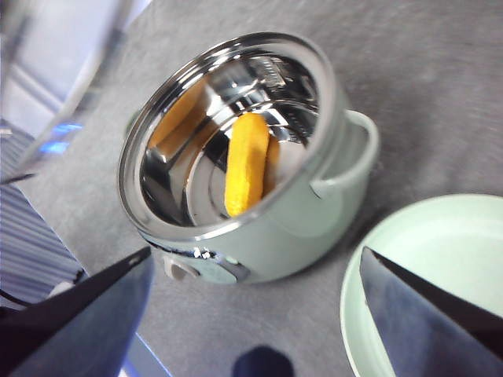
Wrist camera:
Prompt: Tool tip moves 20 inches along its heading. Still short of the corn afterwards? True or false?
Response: False

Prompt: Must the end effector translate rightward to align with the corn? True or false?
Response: False

